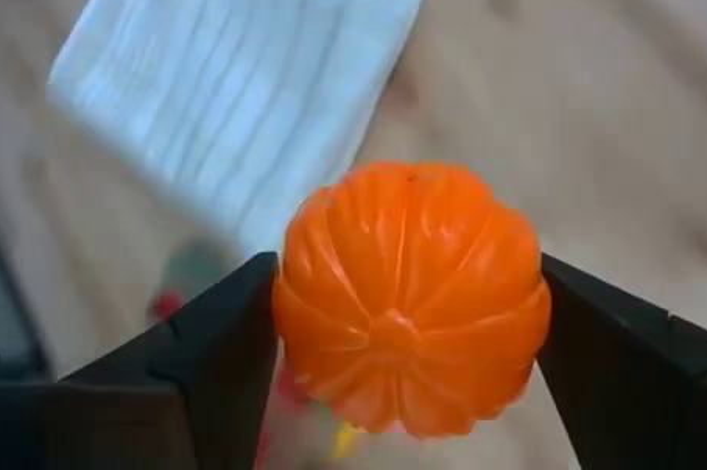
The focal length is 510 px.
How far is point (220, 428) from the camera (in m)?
0.067
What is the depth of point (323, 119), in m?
0.256
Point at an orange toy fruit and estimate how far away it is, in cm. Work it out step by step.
Pixel: (411, 290)
Edges: (277, 281), (548, 316)
Size in pixels = √((548 - 277)² + (316 - 281)²) = 273 px
Physical size ≈ 4.7 cm
Distance from the camera = focal length · physical size / size in pixels = 510 · 4.7 / 273 = 8.8 cm
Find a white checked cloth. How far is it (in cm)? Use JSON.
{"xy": [229, 55], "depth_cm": 29.7}
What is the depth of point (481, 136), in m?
0.259
